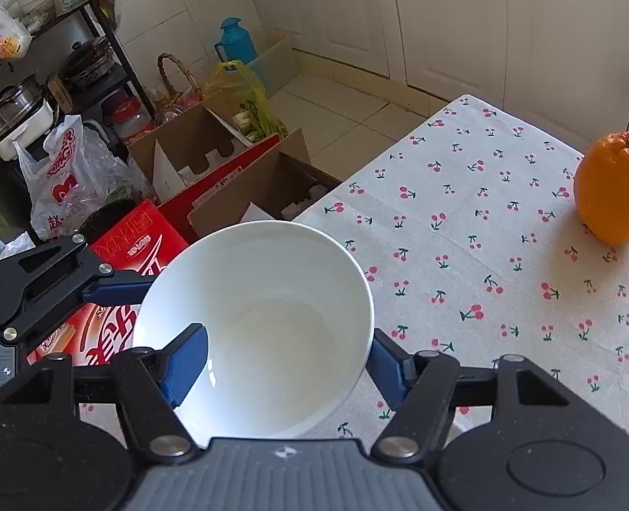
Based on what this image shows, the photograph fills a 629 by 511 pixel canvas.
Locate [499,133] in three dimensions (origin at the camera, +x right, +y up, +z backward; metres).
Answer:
(0.196, 0.125, -0.358)

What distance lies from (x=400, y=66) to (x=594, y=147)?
1.10 meters

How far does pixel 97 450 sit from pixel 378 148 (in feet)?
4.15

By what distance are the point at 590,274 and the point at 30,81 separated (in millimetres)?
1444

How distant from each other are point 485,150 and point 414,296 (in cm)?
17.9

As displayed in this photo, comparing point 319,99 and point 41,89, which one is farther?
point 319,99

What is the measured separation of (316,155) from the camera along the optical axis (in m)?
1.28

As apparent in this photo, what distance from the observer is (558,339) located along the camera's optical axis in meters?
0.23

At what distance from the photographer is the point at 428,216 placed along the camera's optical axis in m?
0.32

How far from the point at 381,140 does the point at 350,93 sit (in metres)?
0.34

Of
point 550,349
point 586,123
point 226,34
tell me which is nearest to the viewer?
point 550,349

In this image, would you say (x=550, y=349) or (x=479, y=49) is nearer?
(x=550, y=349)

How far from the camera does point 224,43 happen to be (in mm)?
1390

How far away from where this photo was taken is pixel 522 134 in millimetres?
351

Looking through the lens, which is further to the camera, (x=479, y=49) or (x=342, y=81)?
(x=342, y=81)

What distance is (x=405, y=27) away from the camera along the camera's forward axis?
3.415 ft

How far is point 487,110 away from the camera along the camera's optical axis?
38.2cm

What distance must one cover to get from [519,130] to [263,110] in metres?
0.94

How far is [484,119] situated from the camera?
375mm

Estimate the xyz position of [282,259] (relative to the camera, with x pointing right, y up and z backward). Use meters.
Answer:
(-0.014, -0.002, -0.170)

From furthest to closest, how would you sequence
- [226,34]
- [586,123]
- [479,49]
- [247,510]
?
[226,34] > [479,49] > [586,123] > [247,510]

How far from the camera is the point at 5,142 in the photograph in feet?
2.90

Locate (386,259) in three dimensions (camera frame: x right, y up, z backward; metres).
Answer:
(0.057, -0.003, -0.304)
